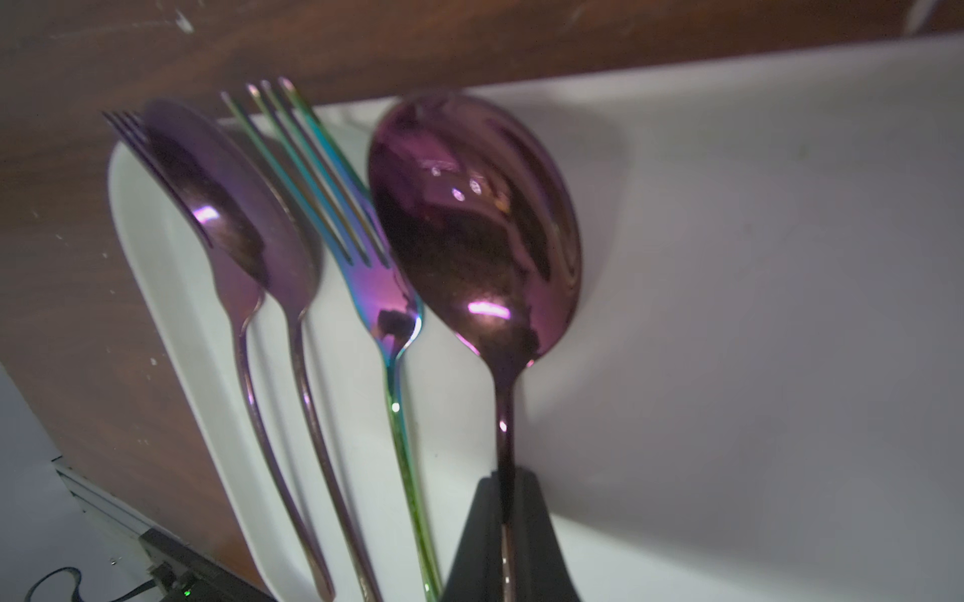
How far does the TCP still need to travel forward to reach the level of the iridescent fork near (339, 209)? Estimated 1.4cm.
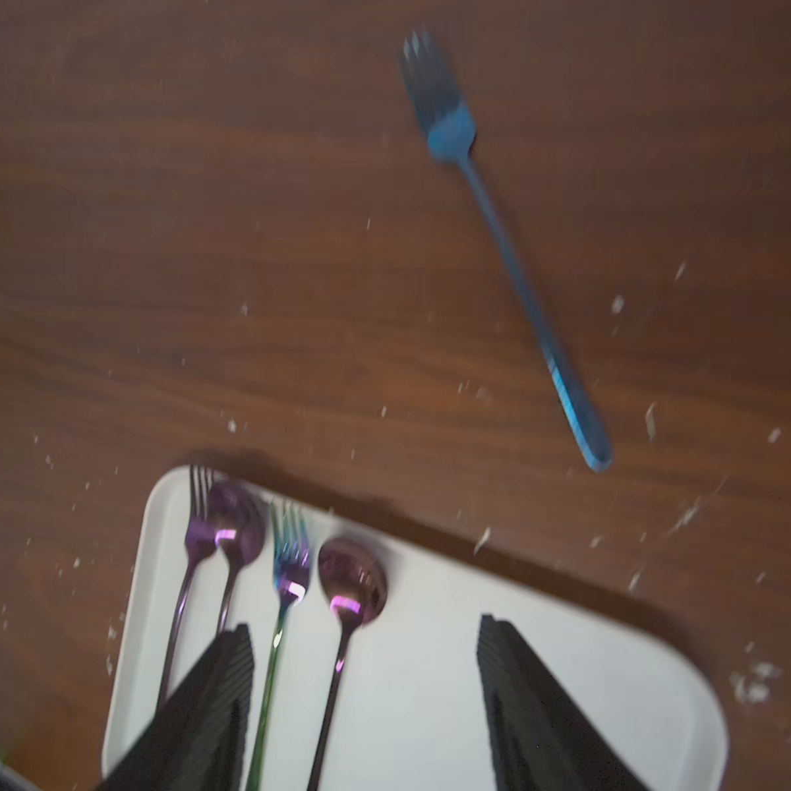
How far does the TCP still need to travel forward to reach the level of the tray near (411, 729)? Estimated 7.0cm.
